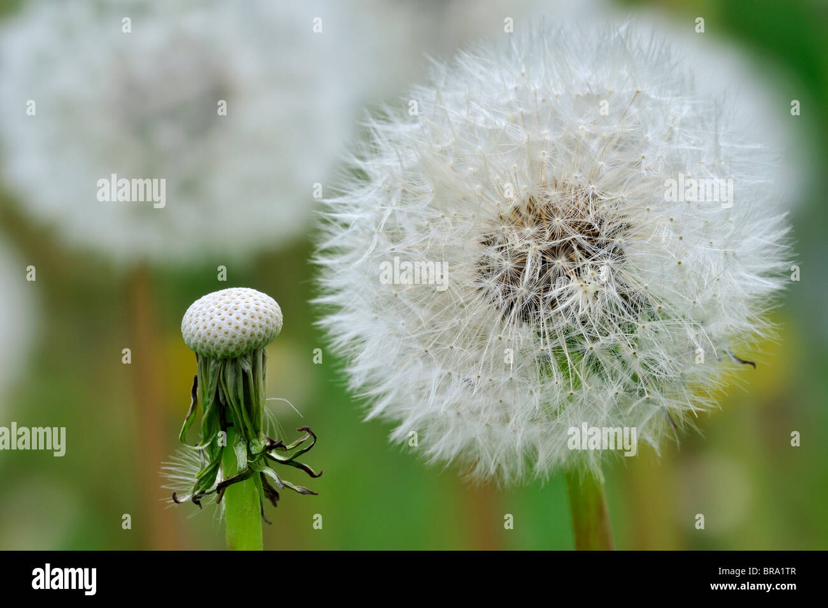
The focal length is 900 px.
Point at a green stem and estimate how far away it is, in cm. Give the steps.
Pixel: (241, 505)
Opposite edges: (228, 427), (248, 549)
Size in the image = √((248 − 228)² + (549 − 427)²) = 124 px
True size ≈ 1.1 cm
Distance from the camera = focal length × true size / size in the image = 900 × 1.1 / 124 = 8.0 cm
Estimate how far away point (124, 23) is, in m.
0.137
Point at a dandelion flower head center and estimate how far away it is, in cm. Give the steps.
Pixel: (549, 250)
Opposite edges: (490, 300), (611, 200)
Size in the image = √((611 − 490)² + (300 − 200)²) = 157 px
True size ≈ 1.6 cm
Distance from the camera = focal length × true size / size in the image = 900 × 1.6 / 157 = 9.2 cm
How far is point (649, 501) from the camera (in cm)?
13.7
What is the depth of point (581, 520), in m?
0.093
